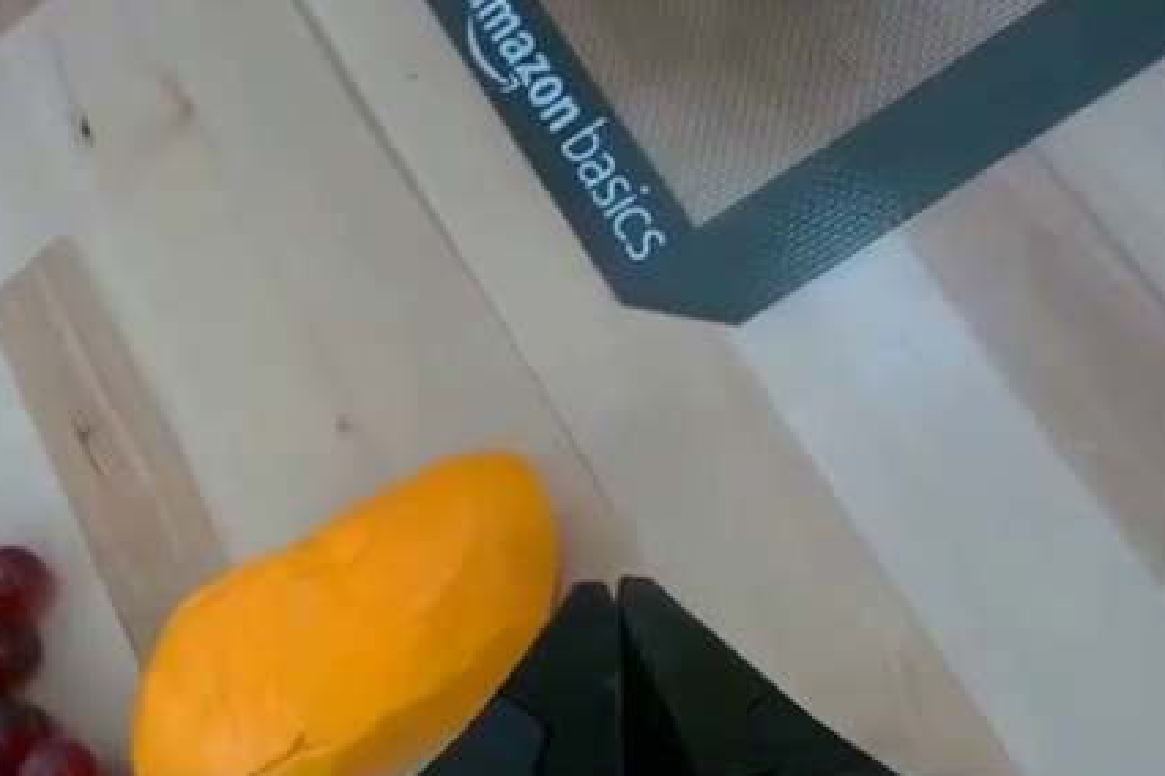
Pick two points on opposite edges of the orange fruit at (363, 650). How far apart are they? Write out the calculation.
True size ≈ 10.2 cm
Edge pixels: (135, 774), (556, 546)
Size in the image = √((556 - 135)² + (774 - 546)²) = 479 px
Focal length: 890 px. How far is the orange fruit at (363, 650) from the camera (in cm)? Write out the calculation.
Distance = focal length × true size / size in the image = 890 × 10.2 / 479 = 19.0 cm
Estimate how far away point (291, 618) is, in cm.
18.0
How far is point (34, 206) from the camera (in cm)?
26.6
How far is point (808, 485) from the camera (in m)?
0.199
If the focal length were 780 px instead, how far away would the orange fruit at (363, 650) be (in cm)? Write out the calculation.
Distance = focal length × true size / size in the image = 780 × 10.2 / 479 = 16.6 cm
